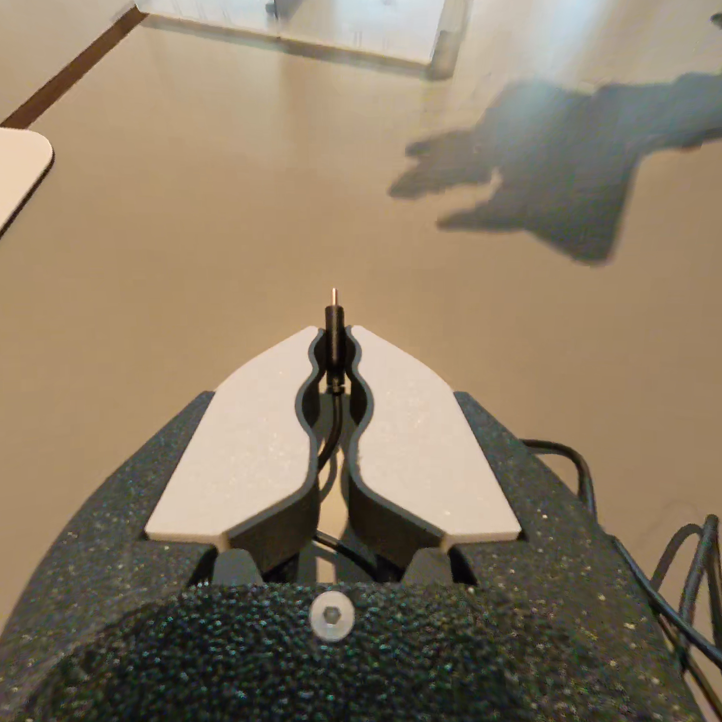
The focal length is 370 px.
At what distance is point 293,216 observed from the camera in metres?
0.225

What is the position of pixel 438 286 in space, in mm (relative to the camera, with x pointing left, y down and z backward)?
(-41, -41, -210)

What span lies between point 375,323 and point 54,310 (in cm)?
16.6

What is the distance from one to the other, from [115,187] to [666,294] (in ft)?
1.082

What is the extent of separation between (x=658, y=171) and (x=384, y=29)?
0.750 feet

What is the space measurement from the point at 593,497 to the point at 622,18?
46.2 centimetres

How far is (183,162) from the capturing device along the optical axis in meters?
0.240

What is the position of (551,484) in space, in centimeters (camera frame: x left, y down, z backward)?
(-3.6, 2.4, -7.4)

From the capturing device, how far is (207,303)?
0.191 metres

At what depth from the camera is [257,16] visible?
1.011 ft

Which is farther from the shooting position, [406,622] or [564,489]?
[564,489]

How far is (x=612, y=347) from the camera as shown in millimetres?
201

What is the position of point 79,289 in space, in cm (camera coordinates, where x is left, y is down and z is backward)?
(15.0, -3.8, -18.8)

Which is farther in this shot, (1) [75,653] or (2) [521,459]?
(2) [521,459]

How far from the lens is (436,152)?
263mm

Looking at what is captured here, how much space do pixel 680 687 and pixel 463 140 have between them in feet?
0.981

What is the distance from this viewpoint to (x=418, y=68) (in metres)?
0.312

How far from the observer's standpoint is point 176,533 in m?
0.060

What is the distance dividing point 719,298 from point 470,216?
0.142 metres

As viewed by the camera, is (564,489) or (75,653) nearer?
(75,653)

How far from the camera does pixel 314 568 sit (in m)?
0.141
